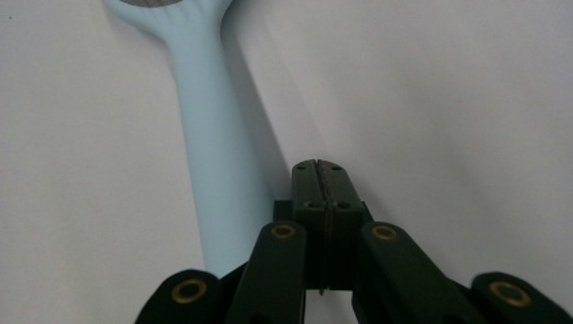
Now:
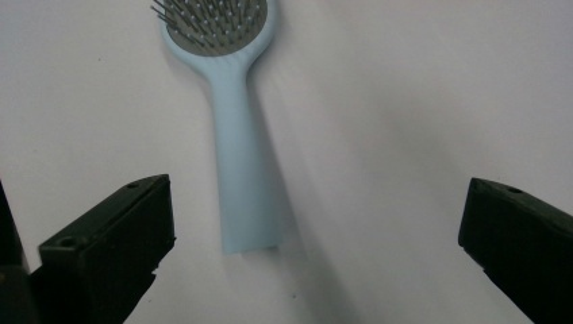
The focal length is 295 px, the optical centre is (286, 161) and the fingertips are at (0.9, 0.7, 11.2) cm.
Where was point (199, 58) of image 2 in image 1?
[142, 10]
